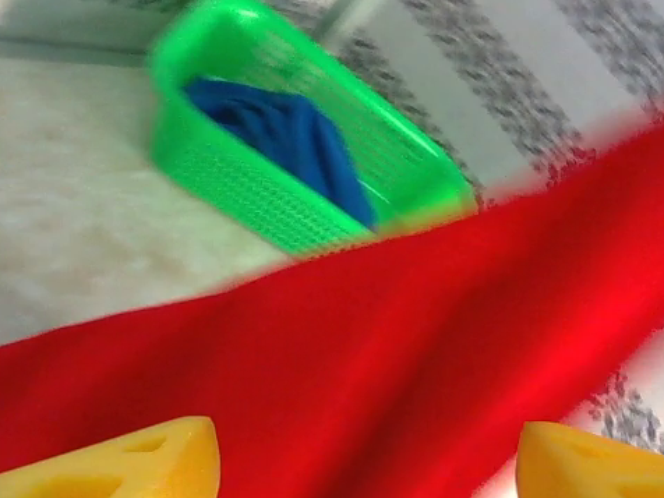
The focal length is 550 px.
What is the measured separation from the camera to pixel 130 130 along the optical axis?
1.677 ft

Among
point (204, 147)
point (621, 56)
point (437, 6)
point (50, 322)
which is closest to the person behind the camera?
point (50, 322)

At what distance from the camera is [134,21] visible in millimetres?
577

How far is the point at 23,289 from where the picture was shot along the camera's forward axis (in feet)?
1.21

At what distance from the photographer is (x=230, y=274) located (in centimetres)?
48.8

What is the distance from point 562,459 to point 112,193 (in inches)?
17.47

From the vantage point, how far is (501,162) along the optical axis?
0.68 metres

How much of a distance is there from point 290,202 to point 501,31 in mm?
373

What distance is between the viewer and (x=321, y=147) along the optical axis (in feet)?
1.79

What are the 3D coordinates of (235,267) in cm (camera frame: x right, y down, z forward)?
(-8.6, 1.6, 49.6)

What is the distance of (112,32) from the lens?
0.57 meters

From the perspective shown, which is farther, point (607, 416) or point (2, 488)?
point (607, 416)

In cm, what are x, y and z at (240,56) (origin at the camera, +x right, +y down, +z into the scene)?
(-10.2, -21.7, 62.4)

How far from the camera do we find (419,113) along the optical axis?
73.2cm

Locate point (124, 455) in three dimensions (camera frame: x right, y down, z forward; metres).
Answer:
(-0.029, 0.029, 0.078)

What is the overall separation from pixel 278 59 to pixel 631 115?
1.310ft

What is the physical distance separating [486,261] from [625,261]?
0.03 meters

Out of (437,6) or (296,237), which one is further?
(437,6)

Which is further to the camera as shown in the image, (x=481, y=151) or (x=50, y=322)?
(x=481, y=151)

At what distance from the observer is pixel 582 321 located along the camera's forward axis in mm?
121

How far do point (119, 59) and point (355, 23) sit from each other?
1.082 ft

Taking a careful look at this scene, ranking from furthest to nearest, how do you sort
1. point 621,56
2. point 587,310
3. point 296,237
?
point 621,56 > point 296,237 > point 587,310

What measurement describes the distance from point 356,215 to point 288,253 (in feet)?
0.25
